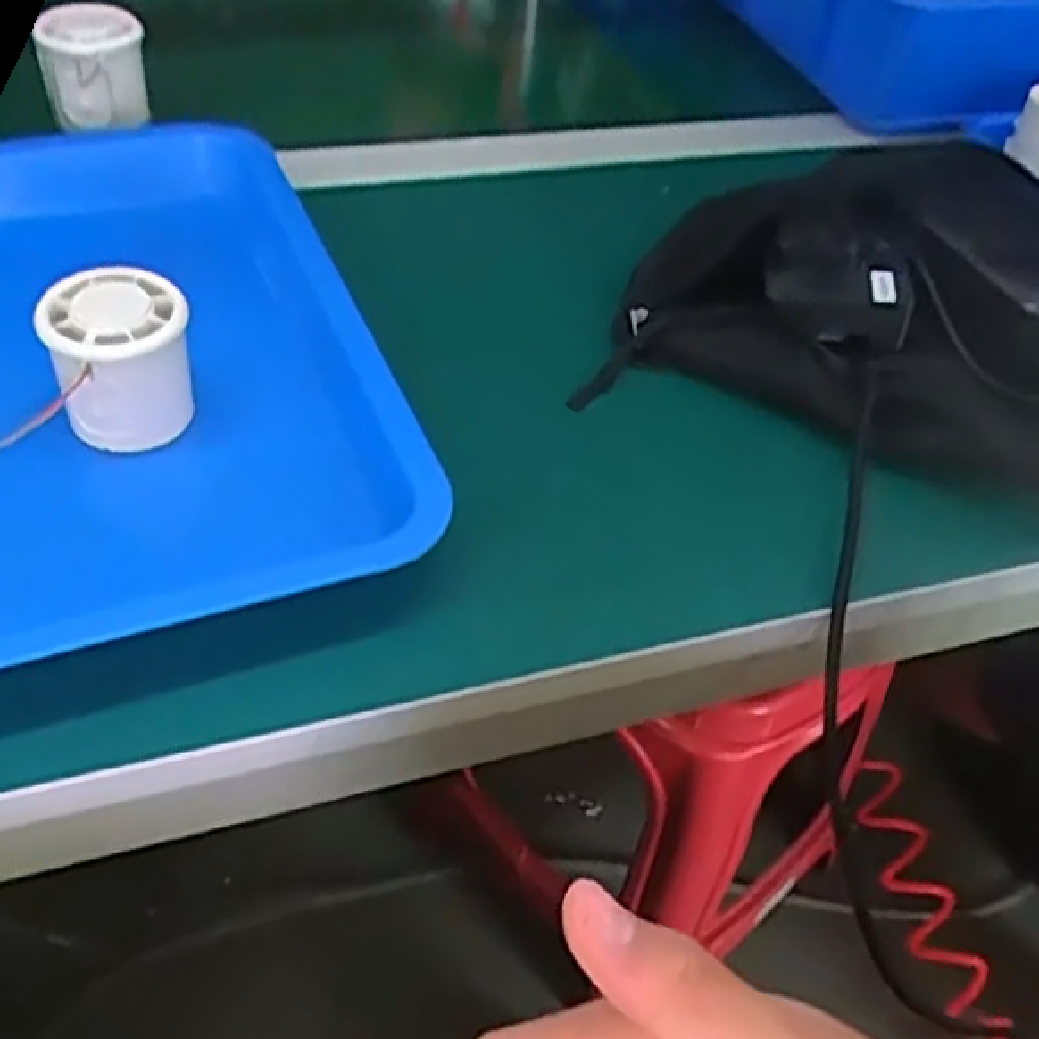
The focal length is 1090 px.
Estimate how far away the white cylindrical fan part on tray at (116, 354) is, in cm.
45.8
